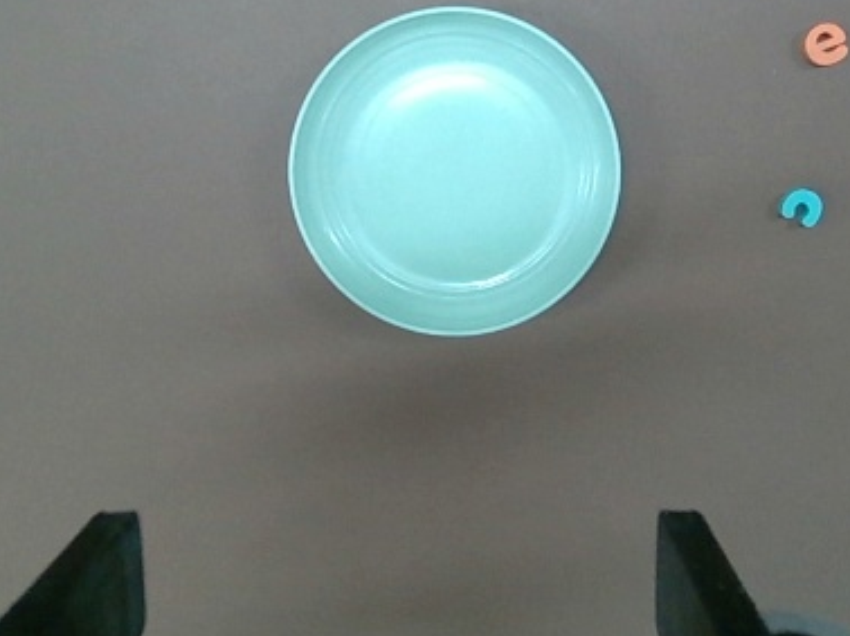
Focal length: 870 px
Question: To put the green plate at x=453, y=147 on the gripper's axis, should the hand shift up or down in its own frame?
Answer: Up.

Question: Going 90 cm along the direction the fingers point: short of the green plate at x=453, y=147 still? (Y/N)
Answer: N.

